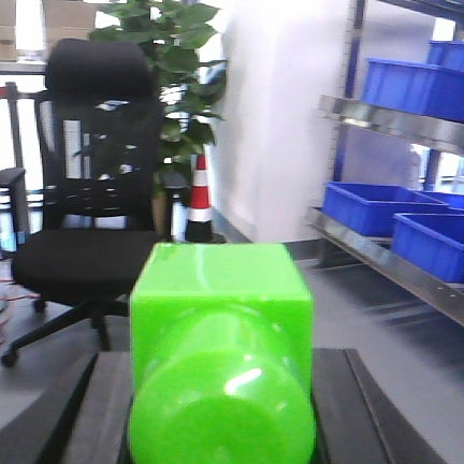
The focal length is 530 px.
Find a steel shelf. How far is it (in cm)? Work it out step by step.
Pixel: (438, 133)
Endpoints: (443, 152), (450, 122)
Size in the image = √((450 − 443)² + (152 − 122)²) = 31 px
Physical size ≈ 10.2 cm
Depth = focal length × physical size ÷ size in the image = 530 × 10.2 ÷ 31 = 174.4 cm
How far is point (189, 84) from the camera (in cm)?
280.7
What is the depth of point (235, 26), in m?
2.630
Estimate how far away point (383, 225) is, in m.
2.199
